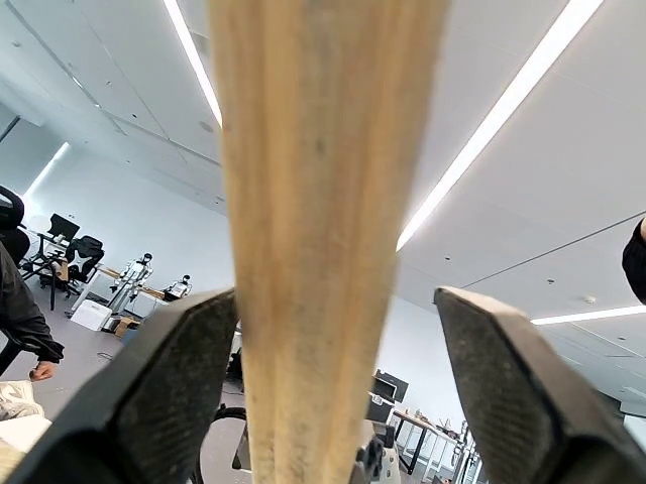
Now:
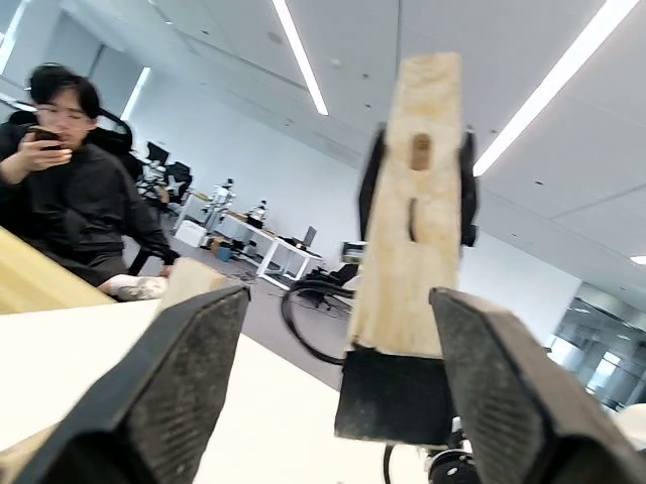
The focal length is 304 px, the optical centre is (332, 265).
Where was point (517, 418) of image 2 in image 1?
on the gripper
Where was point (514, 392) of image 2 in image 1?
on the gripper
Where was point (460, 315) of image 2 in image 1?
on the gripper
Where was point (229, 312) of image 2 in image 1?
on the gripper
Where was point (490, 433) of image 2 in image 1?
on the gripper
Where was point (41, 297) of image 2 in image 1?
out of view
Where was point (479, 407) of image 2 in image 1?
on the gripper
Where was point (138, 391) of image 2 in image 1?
on the gripper
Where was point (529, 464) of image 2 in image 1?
on the gripper
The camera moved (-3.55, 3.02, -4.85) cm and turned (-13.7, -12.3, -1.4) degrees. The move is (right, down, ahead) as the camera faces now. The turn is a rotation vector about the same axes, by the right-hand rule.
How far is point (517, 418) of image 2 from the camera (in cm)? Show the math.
Match in image 1: it moves with the camera, so can't triangulate
Depth ≈ 5.7 cm
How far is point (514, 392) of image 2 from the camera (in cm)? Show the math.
Match in image 1: it moves with the camera, so can't triangulate
Depth ≈ 5.8 cm
